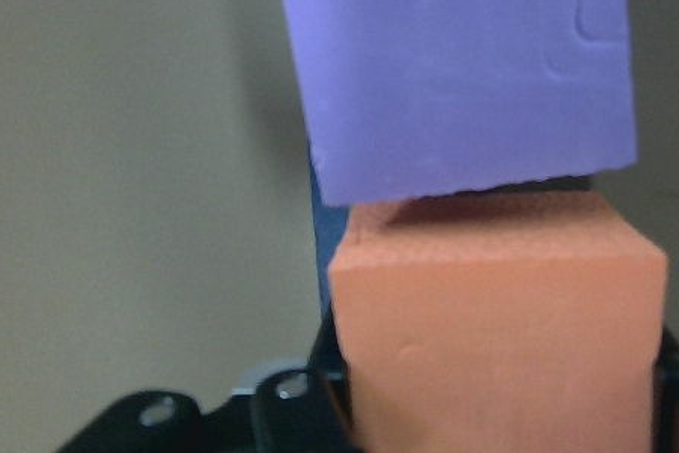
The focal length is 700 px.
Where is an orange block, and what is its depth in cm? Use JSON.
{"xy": [500, 316], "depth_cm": 11.7}
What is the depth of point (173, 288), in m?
0.200
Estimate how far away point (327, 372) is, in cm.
11.5
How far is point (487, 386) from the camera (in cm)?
12.0
